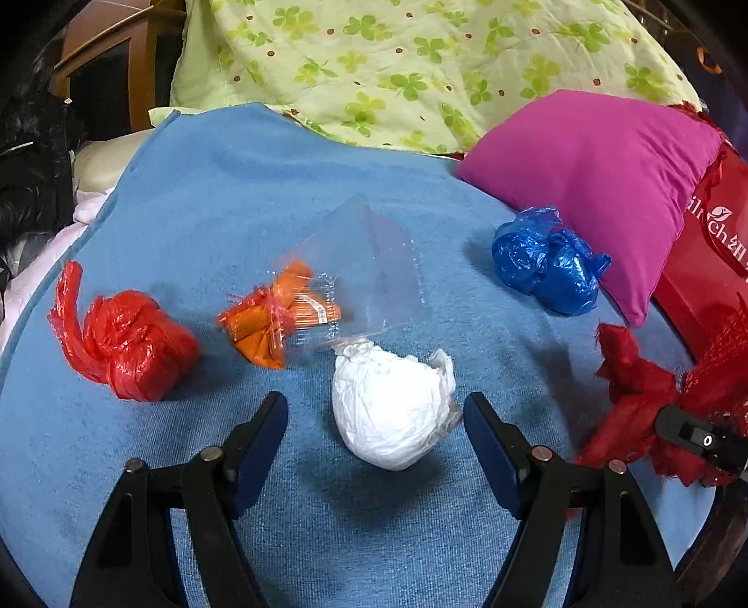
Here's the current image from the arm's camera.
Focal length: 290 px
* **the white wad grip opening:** 5 cm.
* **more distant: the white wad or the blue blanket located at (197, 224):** The blue blanket.
